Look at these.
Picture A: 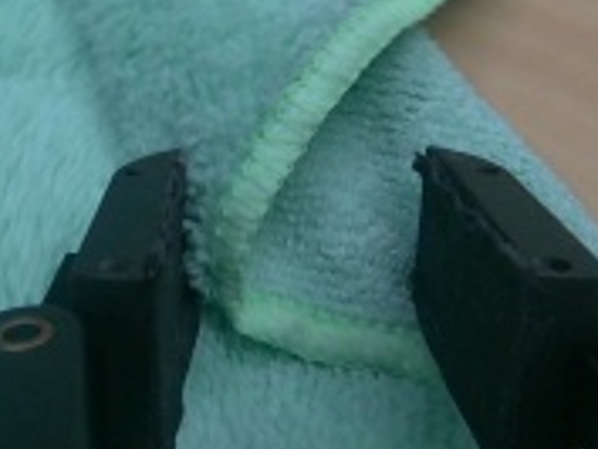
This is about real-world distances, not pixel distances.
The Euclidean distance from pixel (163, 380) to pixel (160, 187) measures 1 inch.
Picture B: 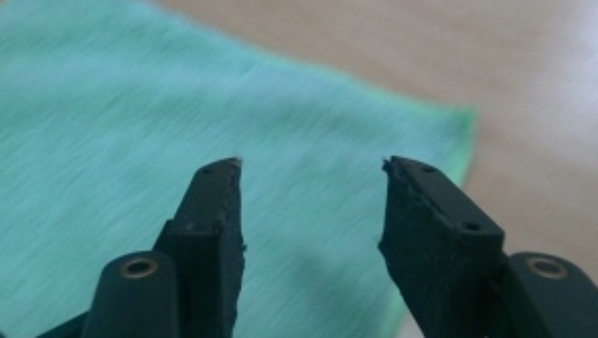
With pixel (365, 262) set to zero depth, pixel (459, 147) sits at 1 inch.
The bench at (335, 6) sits 9 inches from the camera.
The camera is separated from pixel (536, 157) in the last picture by 7 inches.
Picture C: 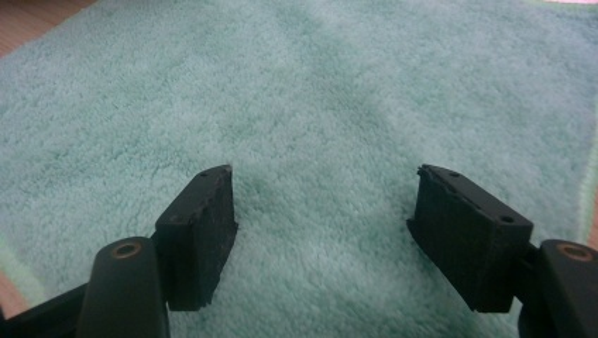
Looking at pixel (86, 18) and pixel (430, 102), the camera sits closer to pixel (430, 102).
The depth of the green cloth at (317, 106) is 5 inches.
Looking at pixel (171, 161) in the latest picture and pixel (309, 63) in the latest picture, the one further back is pixel (309, 63) in the latest picture.
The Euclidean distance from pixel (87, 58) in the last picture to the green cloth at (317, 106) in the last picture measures 5 inches.
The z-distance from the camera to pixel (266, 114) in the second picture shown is 7 inches.
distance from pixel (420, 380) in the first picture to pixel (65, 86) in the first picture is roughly 3 inches
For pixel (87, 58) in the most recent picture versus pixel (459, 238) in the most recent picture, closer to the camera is pixel (459, 238) in the most recent picture.
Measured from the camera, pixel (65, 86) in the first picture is 4 inches away.
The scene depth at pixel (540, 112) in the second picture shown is 7 inches.
